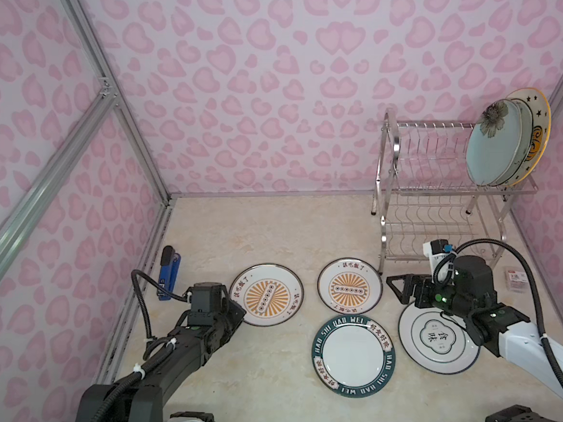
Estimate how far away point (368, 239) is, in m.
1.102
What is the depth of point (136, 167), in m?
1.106
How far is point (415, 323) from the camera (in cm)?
92.8
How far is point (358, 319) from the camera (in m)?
0.922
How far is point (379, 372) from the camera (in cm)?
84.5
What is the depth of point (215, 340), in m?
0.679
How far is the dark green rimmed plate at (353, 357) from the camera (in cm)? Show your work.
Edges: (311, 357), (395, 357)
True size ≈ 20.1 cm
Size in the image = 395 - 311 = 84 px
Focal length ≈ 360 px
Depth = focal length · true size / size in the image = 360 · 20.1 / 84 = 86.1 cm
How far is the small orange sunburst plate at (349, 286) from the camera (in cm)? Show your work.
Edges: (349, 255), (349, 316)
True size ≈ 17.8 cm
Size in the image = 316 - 255 = 61 px
Depth = focal length · true size / size in the image = 360 · 17.8 / 61 = 105.0 cm
